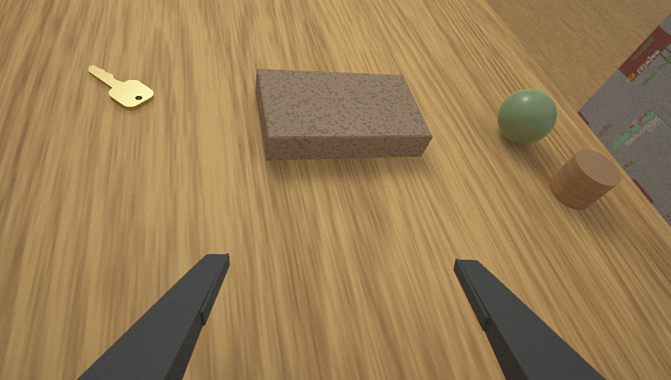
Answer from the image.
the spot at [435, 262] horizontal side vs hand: Right.
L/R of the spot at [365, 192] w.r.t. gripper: Right.
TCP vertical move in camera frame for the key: Up.
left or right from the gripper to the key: Left.
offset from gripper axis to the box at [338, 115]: 0 mm to the left; 31 mm up.
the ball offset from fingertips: 128 mm to the right; 25 mm up; 134 mm forward.
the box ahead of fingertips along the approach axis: 108 mm.
